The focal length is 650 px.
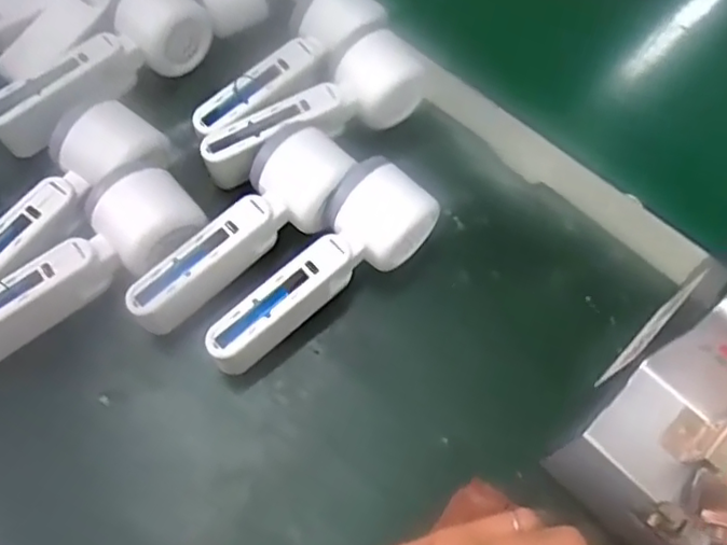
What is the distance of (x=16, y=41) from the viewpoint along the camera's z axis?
45.4cm

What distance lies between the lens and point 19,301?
364 mm

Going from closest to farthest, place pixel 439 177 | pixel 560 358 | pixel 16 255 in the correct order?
pixel 16 255
pixel 560 358
pixel 439 177

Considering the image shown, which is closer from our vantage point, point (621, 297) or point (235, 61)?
point (621, 297)

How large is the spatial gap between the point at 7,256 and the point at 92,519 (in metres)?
0.157

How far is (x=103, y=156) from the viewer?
422mm

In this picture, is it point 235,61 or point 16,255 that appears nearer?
point 16,255

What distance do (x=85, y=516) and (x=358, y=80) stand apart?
320 mm

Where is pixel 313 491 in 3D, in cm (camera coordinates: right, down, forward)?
(-2.8, 12.1, 35.9)

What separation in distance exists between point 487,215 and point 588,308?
0.093 meters

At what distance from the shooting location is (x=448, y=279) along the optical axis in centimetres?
42.9

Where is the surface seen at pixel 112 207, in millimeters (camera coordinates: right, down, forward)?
(-148, -38, 383)

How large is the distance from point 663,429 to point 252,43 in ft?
1.266

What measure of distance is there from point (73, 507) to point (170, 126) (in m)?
0.276

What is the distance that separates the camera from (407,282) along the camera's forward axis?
0.425 metres

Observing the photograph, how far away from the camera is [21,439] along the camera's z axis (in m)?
0.379

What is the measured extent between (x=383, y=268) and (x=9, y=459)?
0.246 meters

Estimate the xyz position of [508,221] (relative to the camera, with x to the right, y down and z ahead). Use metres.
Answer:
(0.101, -0.036, 0.454)

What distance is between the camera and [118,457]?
0.378m

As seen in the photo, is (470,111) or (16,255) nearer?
(16,255)

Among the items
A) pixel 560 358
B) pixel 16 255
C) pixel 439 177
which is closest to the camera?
pixel 16 255

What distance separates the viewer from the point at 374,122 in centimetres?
46.4

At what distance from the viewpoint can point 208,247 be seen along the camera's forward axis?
38.5 cm
